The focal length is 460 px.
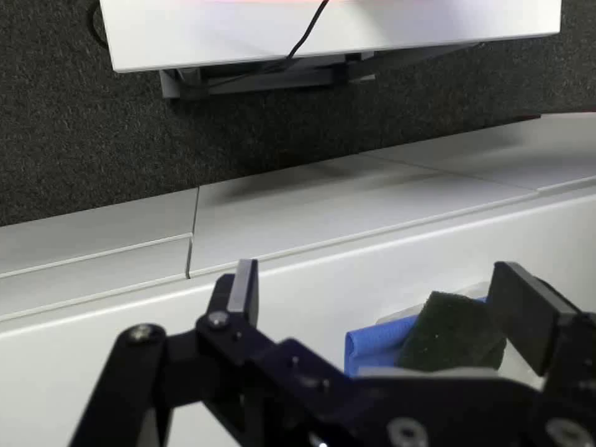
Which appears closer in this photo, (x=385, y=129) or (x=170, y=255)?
(x=170, y=255)

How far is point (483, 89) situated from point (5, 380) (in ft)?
4.499

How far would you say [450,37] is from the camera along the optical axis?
0.584 meters

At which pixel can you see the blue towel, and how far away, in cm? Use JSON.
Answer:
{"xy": [378, 343], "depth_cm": 40.3}

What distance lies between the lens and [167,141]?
4.075 feet

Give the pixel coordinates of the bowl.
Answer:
[474, 290]

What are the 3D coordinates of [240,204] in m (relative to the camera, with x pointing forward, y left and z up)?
(0.835, 0.106, 0.035)

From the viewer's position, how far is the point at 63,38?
1141 millimetres

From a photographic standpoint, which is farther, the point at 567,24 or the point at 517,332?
the point at 567,24

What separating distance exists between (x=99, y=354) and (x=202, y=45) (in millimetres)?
354

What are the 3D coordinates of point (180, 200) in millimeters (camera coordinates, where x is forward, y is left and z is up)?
(1027, 264, 51)

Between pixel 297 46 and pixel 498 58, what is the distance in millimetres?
1053

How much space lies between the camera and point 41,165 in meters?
1.201

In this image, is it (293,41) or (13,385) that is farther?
(293,41)

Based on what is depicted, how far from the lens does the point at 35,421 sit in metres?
0.441

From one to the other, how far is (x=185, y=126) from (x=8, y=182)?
0.484m

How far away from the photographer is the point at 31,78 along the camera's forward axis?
45.28 inches

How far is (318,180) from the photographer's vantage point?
96.2 centimetres

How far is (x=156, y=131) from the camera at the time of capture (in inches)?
48.46
